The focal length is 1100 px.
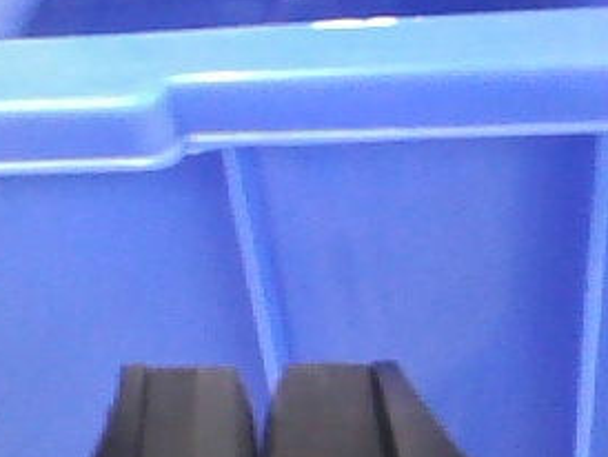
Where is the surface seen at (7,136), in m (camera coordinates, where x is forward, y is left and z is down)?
(0.191, 0.052, -0.016)

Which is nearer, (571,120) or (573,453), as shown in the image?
(571,120)

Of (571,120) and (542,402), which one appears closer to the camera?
(571,120)

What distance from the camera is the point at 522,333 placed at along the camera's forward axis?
235 millimetres

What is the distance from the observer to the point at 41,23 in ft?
1.782

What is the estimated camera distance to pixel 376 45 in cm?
18.8

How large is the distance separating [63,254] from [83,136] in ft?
0.138

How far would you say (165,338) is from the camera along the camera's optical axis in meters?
0.241

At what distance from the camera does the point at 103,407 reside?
0.850 feet

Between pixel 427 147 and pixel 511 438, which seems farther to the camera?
pixel 511 438

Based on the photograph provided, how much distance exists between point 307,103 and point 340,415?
0.305 ft

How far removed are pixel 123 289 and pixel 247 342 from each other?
0.097 feet

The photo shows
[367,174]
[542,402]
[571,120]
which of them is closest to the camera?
[571,120]

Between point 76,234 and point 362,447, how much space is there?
133 millimetres

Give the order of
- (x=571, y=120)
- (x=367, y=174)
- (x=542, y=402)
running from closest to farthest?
(x=571, y=120), (x=367, y=174), (x=542, y=402)

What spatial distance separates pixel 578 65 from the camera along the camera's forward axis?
0.588ft

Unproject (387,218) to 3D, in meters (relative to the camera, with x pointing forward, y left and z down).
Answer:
(0.215, -0.016, -0.002)

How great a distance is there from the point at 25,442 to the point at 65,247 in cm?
7.1

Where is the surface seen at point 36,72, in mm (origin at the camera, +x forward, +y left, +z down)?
(193, 48, -28)

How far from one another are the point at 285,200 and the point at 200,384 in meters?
0.110

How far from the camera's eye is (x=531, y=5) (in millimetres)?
501

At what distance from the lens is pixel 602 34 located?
183 millimetres

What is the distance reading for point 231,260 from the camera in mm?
223
